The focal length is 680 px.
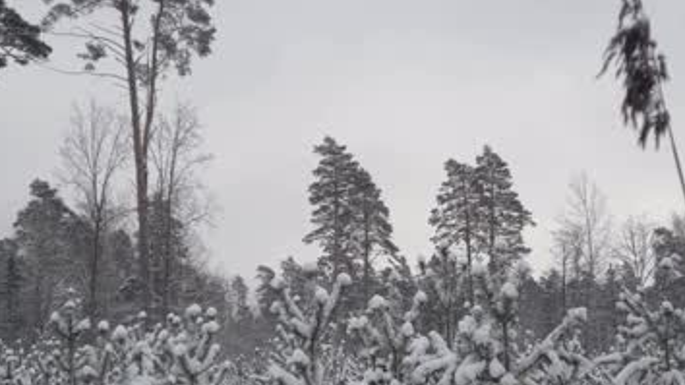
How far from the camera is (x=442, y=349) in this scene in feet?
22.2

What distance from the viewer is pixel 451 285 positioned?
27.4 feet

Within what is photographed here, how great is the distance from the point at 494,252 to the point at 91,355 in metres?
25.0

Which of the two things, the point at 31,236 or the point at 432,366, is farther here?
the point at 31,236

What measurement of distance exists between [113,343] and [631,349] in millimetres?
9305

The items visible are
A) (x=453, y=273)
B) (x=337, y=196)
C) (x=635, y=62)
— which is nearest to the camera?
(x=635, y=62)

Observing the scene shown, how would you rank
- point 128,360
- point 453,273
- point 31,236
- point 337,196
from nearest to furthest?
1. point 453,273
2. point 128,360
3. point 337,196
4. point 31,236

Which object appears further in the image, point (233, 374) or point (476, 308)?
point (233, 374)

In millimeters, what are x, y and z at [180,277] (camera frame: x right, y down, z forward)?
(-8119, 4382, 34832)

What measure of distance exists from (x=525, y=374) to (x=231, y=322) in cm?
4649

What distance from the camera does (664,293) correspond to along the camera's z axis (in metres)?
13.4

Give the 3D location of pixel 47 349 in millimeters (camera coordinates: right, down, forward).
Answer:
(-11120, 5994, 26186)

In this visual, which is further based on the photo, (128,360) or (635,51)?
(128,360)

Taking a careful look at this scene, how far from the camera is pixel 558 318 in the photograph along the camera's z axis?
39.6m

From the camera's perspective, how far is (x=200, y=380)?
253 inches

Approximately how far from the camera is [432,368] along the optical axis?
6.24 metres

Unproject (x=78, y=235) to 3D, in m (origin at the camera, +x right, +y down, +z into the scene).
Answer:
(-12.70, 2.15, 33.86)

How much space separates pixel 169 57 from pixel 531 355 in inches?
528

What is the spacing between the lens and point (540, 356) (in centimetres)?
608

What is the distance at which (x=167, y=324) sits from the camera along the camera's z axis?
48.5 feet

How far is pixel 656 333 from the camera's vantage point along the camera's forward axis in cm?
842

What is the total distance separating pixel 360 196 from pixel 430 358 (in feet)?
93.8

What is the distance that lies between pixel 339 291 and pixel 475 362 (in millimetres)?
1371
